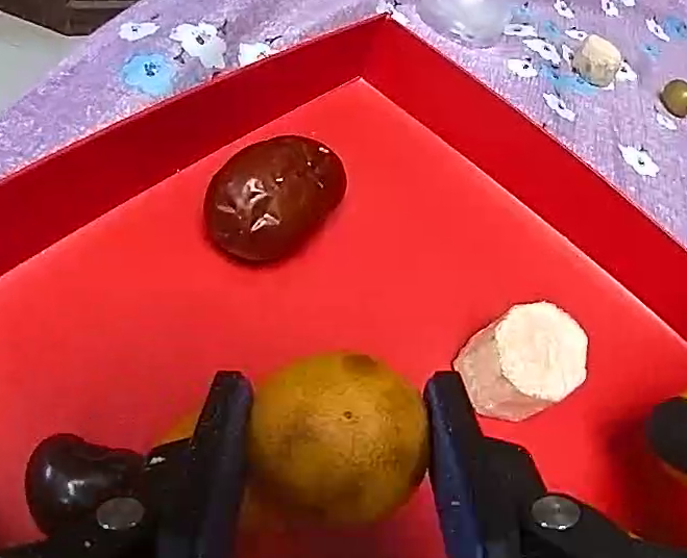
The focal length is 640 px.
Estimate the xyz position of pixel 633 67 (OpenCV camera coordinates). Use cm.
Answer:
(20.4, -14.5, 39.9)

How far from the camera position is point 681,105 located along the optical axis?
14.68 inches

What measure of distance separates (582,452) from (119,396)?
0.140 meters

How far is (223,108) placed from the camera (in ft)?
0.651

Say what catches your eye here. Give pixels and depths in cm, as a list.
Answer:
- dark red fruit (273, 199): 17.7 cm
- dull yellow-orange fruit (339, 438): 10.5 cm
- red tray (94, 188): 17.0 cm
- pale peeled chunk (523, 362): 17.7 cm
- small dark fruit (78, 480): 11.3 cm

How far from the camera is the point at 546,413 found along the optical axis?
0.640 feet

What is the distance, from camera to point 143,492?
8.8 centimetres

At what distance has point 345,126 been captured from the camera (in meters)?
0.245

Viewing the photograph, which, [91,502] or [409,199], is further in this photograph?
[409,199]

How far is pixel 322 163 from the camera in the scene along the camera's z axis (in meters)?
0.193

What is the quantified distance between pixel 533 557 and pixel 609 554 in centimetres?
1.0

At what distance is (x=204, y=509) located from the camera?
0.083 m

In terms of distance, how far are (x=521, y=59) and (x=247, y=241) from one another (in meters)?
0.237

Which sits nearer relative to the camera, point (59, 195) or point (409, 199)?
point (59, 195)

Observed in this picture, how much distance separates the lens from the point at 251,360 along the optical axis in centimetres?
17.3

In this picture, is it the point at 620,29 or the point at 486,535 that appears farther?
the point at 620,29

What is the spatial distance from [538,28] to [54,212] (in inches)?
13.27

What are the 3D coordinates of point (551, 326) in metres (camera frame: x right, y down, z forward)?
(0.062, 0.015, 0.185)
